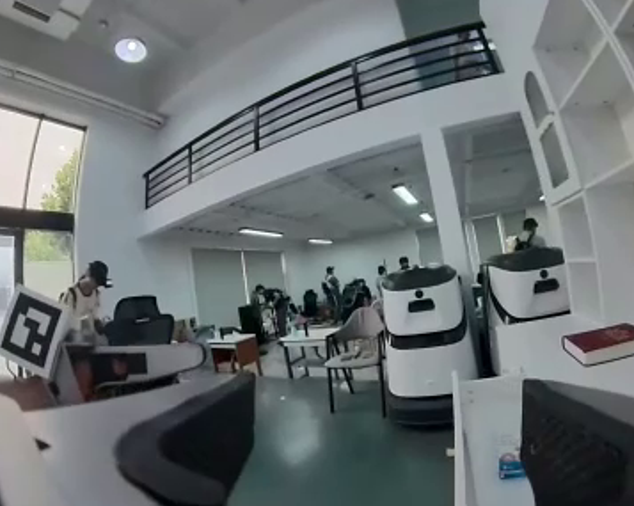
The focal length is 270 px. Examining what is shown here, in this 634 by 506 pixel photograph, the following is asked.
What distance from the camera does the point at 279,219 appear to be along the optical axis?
221.90 inches

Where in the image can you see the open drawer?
(492,494)

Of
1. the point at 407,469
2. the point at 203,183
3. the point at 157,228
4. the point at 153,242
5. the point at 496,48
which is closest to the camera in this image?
the point at 407,469

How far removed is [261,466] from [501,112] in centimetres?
329.1

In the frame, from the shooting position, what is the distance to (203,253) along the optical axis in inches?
244.53

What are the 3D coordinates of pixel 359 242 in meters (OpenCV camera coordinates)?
(0.906, -0.232, 5.727)

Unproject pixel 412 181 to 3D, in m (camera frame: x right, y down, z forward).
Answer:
(1.506, -1.159, 4.024)

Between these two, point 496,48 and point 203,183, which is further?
point 203,183

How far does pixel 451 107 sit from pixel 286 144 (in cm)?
184.9

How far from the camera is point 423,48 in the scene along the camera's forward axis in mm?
2467

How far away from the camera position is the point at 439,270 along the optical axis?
61.94 inches

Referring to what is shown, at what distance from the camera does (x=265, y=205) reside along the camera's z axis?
4805mm

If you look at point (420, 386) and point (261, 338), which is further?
point (261, 338)

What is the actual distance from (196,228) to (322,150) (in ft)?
13.606

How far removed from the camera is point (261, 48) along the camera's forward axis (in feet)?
11.849

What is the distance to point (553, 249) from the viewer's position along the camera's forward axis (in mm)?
1218

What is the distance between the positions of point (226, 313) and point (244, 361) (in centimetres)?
308.4

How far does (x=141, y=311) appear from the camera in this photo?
1.781 meters
